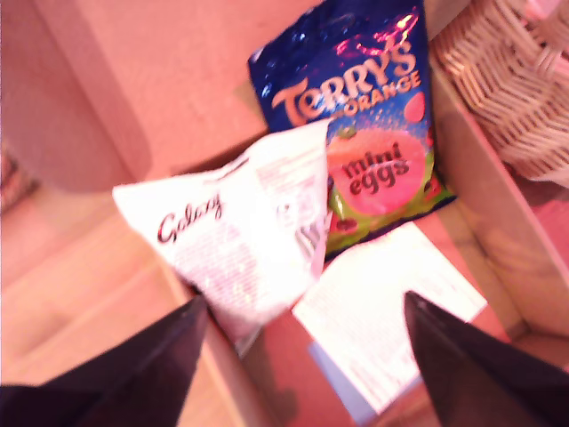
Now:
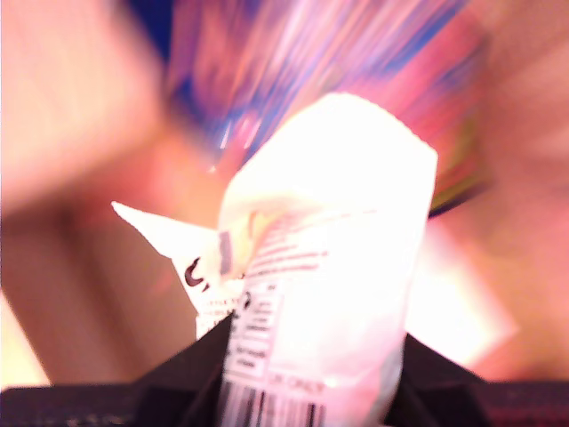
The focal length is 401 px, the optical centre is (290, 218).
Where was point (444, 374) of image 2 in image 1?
on the gripper
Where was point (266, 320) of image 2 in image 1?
moved
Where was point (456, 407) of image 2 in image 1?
on the gripper
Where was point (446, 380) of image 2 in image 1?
on the gripper
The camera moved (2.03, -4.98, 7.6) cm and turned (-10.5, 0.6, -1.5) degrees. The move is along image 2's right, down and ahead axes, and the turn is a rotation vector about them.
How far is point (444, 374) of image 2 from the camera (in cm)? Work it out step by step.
Match in image 1: it moves with the camera, so can't triangulate
Depth ≈ 8.1 cm
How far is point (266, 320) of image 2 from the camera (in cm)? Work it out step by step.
Match in image 1: it moved, so can't triangulate
Depth ≈ 7.7 cm
